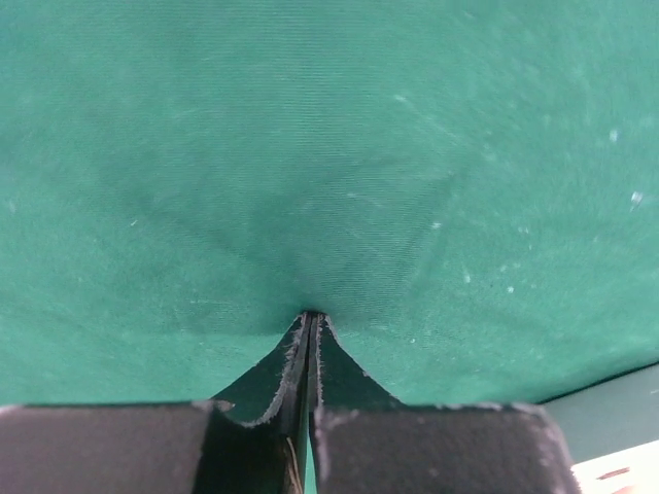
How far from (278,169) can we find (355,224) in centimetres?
2.7

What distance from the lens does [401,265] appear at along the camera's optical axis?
126mm

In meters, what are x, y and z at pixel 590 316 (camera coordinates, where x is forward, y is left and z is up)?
(0.140, -0.090, -0.023)

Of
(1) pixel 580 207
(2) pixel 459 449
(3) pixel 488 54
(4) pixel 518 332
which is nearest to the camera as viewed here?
(2) pixel 459 449

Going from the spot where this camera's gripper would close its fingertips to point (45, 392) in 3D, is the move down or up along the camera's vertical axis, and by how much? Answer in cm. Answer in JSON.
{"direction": "down", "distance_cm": 3.2}

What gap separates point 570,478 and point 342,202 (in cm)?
8.9

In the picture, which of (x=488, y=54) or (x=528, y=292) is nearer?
(x=488, y=54)

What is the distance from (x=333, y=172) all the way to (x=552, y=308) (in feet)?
0.298

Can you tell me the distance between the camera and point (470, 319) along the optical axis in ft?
0.456

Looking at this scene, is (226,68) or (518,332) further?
(518,332)

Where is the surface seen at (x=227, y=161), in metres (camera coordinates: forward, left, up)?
(0.111, 0.030, 0.025)

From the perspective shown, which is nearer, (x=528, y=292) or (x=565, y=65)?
(x=565, y=65)

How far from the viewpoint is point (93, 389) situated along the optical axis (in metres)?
0.157

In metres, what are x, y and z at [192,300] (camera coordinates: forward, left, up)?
(0.136, 0.049, -0.017)

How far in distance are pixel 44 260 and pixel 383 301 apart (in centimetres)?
11.0

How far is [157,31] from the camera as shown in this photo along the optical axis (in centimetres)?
9.7

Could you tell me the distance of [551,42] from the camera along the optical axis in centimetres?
9.6

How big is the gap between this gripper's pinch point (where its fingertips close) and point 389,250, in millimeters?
43

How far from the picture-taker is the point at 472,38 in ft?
0.313

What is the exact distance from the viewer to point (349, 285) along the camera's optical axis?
129 millimetres

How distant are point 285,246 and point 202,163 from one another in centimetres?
3.3

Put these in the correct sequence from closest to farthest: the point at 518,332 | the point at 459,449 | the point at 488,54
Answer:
the point at 459,449
the point at 488,54
the point at 518,332

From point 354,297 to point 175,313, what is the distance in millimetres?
62

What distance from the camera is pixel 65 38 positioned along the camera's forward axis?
0.320 feet

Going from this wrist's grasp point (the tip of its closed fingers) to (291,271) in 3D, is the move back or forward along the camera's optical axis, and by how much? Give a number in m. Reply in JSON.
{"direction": "back", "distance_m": 0.024}

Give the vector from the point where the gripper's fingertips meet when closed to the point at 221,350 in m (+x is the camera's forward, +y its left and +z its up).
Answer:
(0.000, 0.034, -0.013)

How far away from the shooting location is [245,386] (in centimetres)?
8.1
